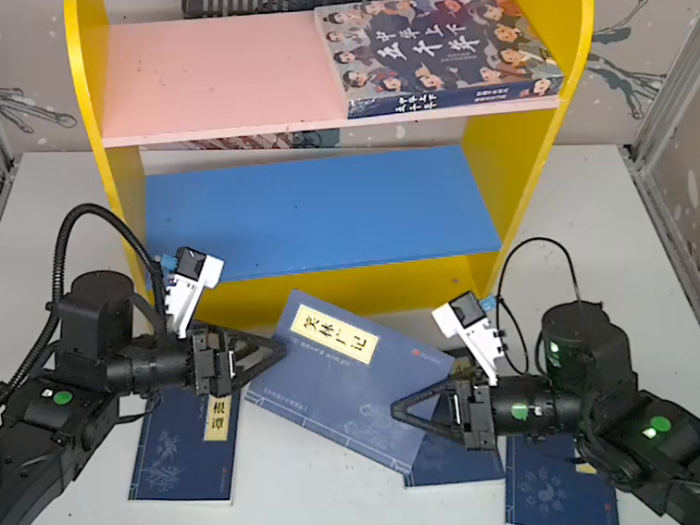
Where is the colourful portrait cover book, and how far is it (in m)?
(451, 50), 0.734 m
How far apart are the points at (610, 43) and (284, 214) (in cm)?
61.5
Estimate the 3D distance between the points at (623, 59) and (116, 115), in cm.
86.2
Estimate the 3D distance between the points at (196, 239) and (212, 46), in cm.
26.1
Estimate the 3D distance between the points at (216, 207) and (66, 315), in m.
0.395
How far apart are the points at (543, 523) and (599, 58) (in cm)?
73.6
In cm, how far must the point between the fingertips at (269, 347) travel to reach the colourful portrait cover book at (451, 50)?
38.0
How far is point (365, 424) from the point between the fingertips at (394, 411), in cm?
3.4
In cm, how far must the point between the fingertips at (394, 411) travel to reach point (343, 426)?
5.5
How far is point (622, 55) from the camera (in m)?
1.108
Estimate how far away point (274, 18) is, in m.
0.824
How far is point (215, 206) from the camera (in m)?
0.966
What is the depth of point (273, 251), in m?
0.915
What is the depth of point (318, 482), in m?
0.863
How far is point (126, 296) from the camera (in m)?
0.618
